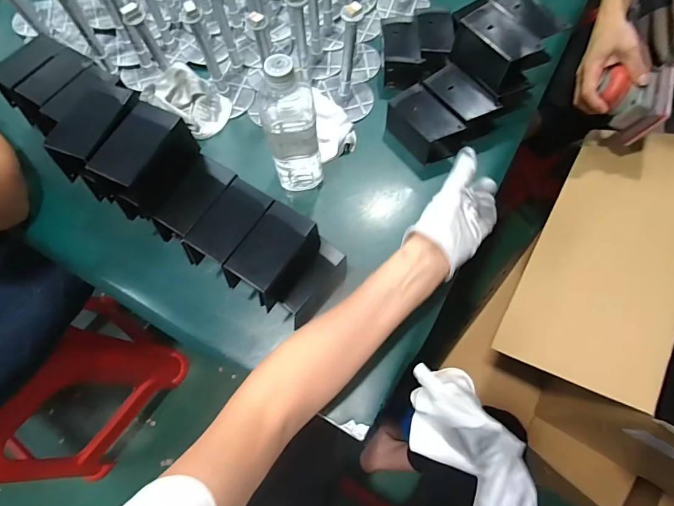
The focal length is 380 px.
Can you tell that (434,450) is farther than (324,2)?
No

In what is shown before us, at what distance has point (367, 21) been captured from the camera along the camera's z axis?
684 mm

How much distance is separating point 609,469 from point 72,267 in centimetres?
100.2

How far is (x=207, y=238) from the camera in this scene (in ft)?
1.341

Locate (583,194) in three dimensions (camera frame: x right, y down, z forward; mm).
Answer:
(425, -101, 649)

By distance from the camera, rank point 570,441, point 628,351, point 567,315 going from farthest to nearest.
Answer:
1. point 570,441
2. point 567,315
3. point 628,351

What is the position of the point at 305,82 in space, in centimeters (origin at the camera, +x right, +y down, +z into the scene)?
(-5.0, -27.4, 60.6)

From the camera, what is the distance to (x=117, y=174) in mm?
370

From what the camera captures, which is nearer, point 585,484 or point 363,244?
point 363,244

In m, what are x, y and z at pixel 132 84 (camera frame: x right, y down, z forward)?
(-0.347, -0.285, 0.640)

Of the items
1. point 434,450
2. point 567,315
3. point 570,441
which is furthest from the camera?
point 570,441

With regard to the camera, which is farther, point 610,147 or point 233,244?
point 610,147

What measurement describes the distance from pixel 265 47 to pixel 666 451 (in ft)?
2.597

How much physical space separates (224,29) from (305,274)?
1.368 feet

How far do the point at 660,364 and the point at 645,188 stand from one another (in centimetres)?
29.2

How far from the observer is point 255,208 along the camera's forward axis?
0.416 m

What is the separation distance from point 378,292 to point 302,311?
0.345ft

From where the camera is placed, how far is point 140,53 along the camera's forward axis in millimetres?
618

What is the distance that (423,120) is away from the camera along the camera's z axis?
1.753ft

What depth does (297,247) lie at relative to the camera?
40.2 cm

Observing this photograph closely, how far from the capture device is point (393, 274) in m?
0.394

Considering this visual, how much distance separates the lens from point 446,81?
1.804ft

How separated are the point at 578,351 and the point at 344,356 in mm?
390
